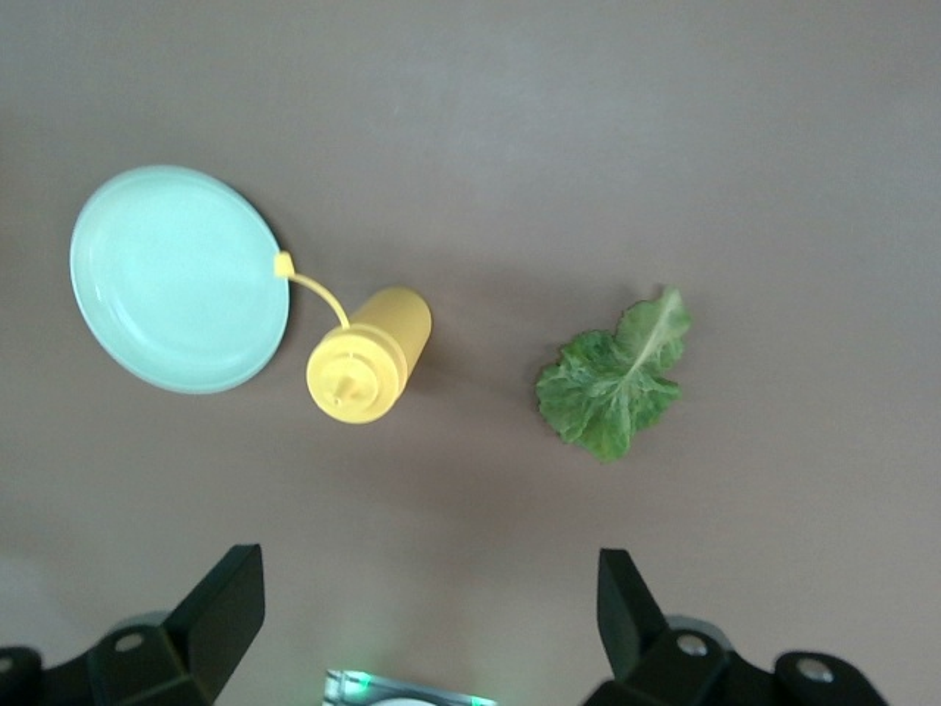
Prompt: What translation, sideways and vertical only, points the jaws at the lettuce?
Response: right: 141 mm, up: 0 mm

Prompt: How far does the hand have to reach forward to get level with the lettuce?
Response: 348 mm

Prompt: How far forward until the jaws are level with the bottle?
Response: 205 mm

Prompt: Check whether the end effector's approach axis comes within 30 mm of the bottle. Reply YES or NO.
Response: NO

